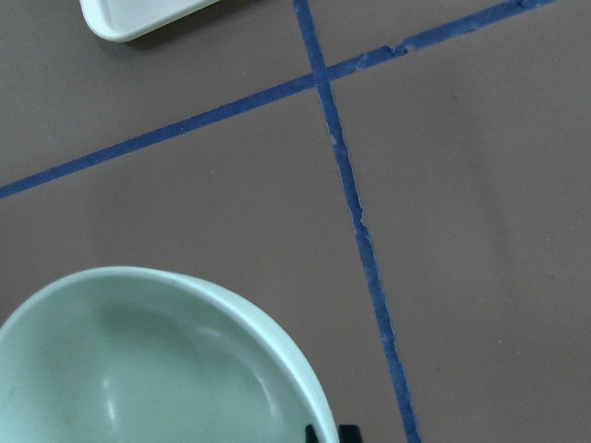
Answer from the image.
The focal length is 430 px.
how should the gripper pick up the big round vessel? pinch it gently by the rim with one finger inside and one outside, and keep it level as you lift.
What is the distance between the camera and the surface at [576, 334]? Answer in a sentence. As far as I can tell, the surface at [576, 334] is 262 millimeters from the camera.
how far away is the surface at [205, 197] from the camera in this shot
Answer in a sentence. Looking through the camera, the surface at [205, 197] is about 330 millimeters away.
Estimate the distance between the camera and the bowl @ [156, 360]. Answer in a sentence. The estimated depth of the bowl @ [156, 360] from the camera is 195 millimeters.
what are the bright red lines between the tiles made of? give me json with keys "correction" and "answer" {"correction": "the lines between the tiles are blue, not red", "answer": "they look like grout or painted joints, but the exact material isn't clear"}
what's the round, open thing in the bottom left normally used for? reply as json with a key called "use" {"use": "holding food or liquid"}
